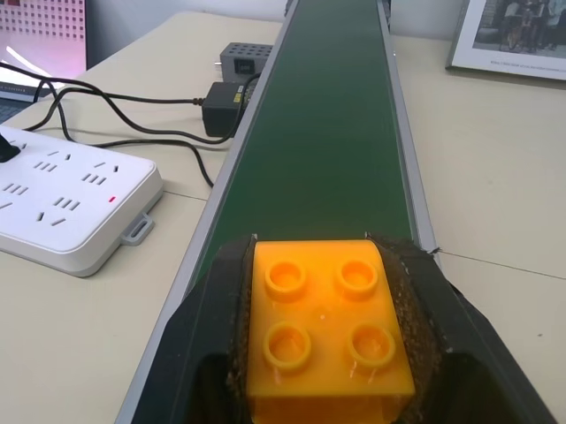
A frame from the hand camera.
Find the white power strip. Give the pixel, then the depth in cm. (63, 199), 23.4 centimeters
Depth of point (485, 82) from the viewer, in cm? Just the number. 42.3
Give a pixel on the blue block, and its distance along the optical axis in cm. not found
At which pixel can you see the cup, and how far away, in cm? can't see any cup
